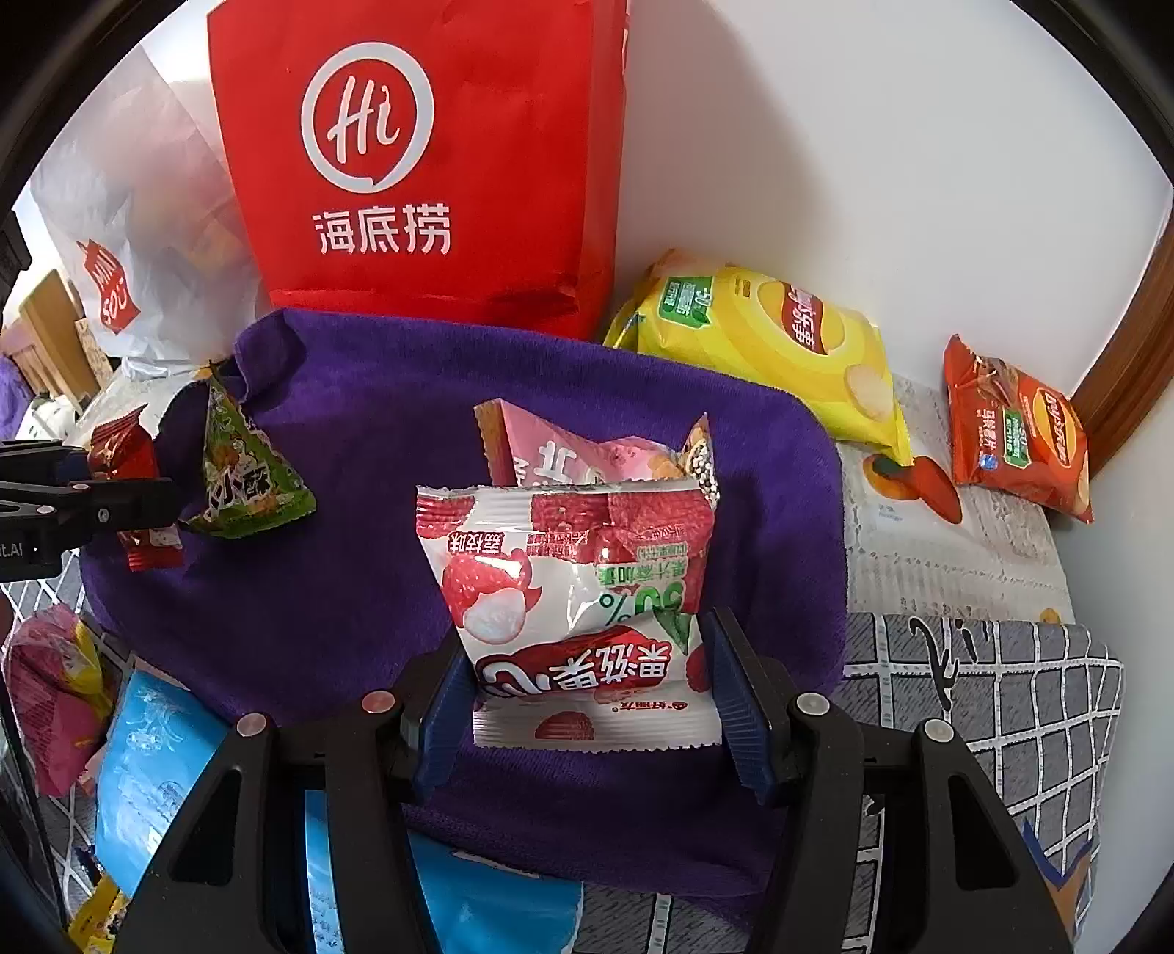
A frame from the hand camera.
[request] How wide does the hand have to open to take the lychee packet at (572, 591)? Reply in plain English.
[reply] I'd put it at 2.0 inches.
